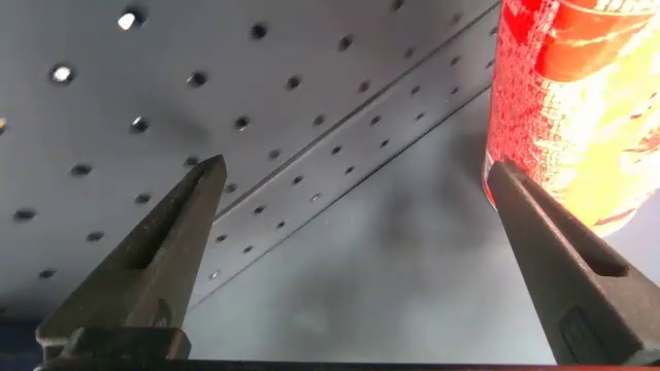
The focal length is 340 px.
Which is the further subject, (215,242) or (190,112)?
(215,242)

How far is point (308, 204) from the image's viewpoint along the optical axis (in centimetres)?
20.4

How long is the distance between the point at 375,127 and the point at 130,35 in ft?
0.392

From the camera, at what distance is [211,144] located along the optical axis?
5.60 inches

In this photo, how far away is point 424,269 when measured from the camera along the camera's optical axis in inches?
7.05

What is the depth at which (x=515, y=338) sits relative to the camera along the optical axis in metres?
0.154

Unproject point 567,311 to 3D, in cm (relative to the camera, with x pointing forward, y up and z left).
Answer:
(8.2, -3.0, -5.8)

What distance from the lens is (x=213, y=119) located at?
13.4 centimetres

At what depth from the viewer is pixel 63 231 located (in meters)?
0.135

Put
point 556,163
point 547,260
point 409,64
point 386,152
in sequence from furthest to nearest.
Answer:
point 386,152 → point 409,64 → point 556,163 → point 547,260

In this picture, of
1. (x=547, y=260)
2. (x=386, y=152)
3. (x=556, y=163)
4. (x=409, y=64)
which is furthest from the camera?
(x=386, y=152)

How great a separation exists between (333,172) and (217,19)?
0.106m

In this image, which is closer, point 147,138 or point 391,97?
point 147,138

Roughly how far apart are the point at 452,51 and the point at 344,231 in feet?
0.368

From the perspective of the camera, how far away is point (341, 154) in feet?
0.619

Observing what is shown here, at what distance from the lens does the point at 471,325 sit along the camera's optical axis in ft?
0.530

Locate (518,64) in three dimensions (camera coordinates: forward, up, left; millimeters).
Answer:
(105, 38, -58)

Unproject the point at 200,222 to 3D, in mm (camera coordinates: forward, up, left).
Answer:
(107, -10, 40)

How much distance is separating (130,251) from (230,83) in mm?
70

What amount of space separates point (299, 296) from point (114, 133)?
0.126m

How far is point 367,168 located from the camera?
20.8cm

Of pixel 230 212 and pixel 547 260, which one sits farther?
pixel 230 212

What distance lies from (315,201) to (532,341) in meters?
0.129
